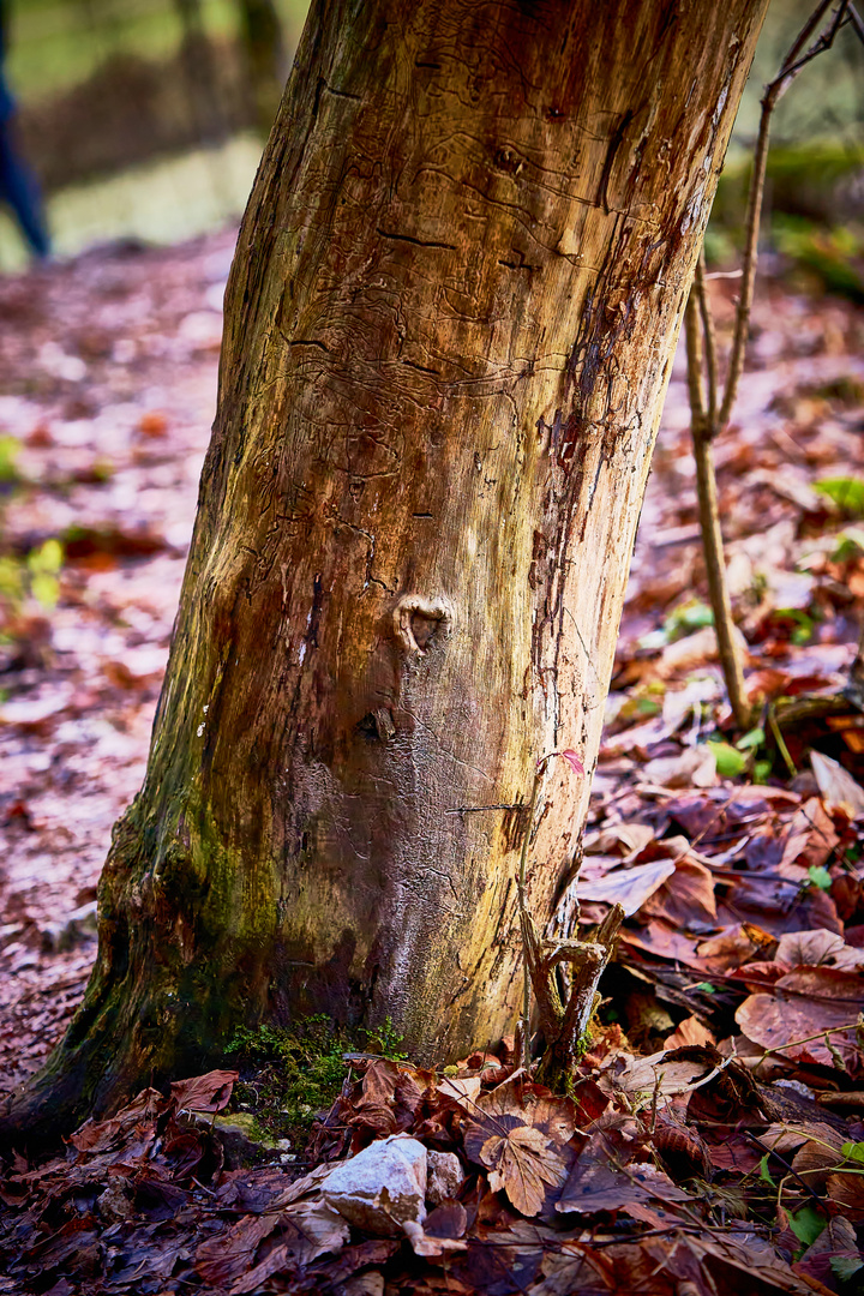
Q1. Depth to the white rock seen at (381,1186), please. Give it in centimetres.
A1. 71.3

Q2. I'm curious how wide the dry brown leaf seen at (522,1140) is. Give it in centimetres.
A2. 7.1

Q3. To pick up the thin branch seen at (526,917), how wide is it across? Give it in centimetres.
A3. 0.6

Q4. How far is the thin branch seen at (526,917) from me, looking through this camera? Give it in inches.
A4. 31.7

